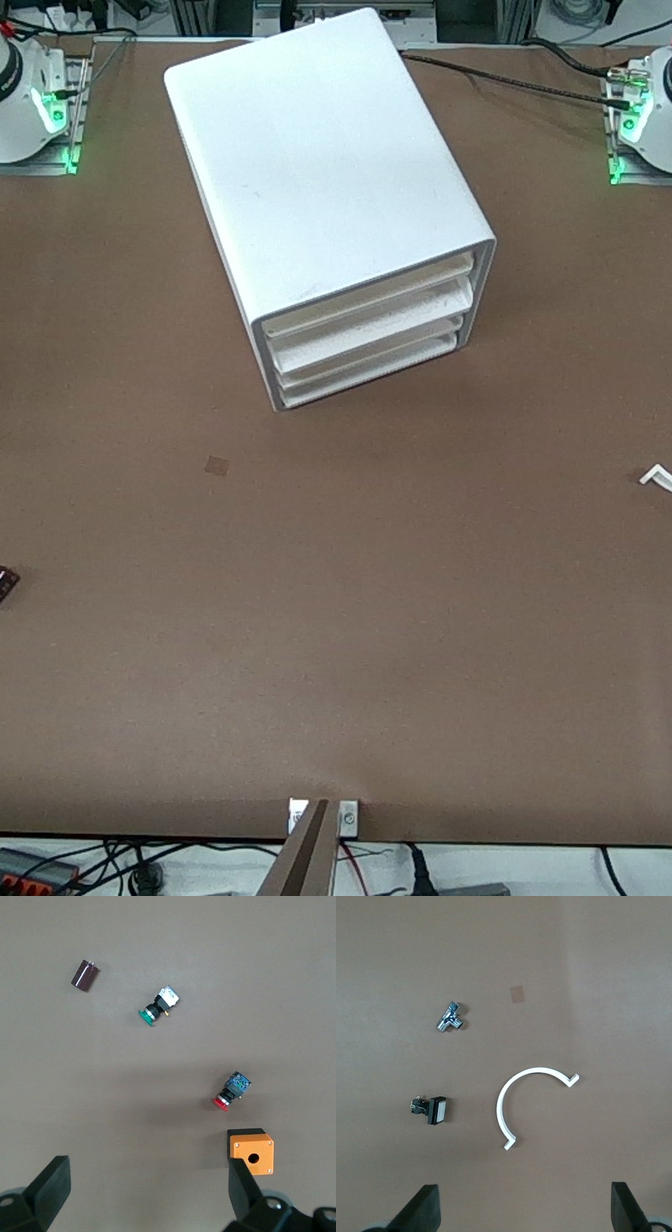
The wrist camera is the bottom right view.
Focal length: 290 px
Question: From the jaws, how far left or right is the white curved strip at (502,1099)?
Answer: Roughly 7.2 centimeters left for the white curved strip at (502,1099).

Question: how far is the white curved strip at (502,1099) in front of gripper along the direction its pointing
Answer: The white curved strip at (502,1099): 38.9 centimeters.

